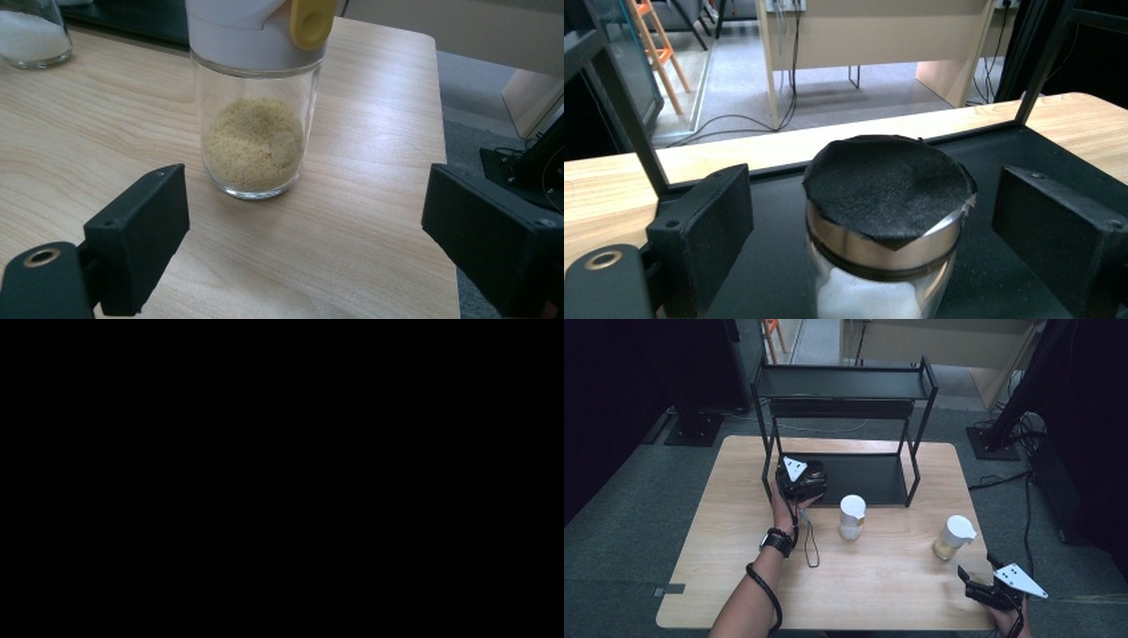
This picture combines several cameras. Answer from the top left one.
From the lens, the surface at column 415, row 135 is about 23 cm away.
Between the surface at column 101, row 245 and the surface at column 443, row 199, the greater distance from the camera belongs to the surface at column 443, row 199.
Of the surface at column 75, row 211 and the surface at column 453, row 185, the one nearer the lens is the surface at column 453, row 185.
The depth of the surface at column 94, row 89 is 24 cm.
